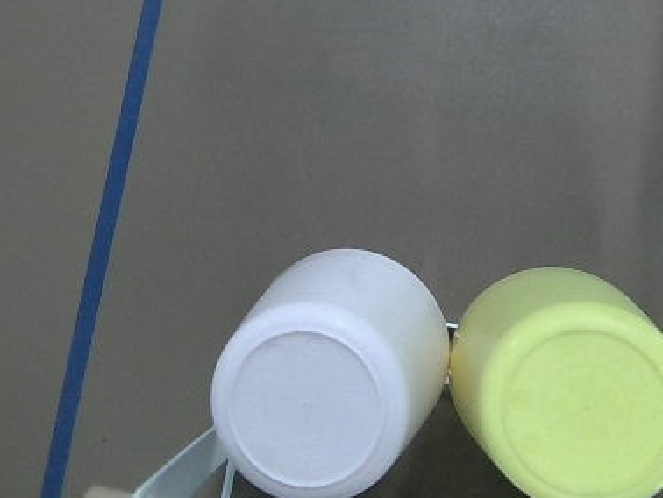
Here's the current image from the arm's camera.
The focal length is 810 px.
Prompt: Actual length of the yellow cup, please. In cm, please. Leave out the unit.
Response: 8.1

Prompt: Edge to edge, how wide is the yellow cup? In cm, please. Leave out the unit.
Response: 5.7

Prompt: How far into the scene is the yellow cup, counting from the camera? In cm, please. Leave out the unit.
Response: 22.0

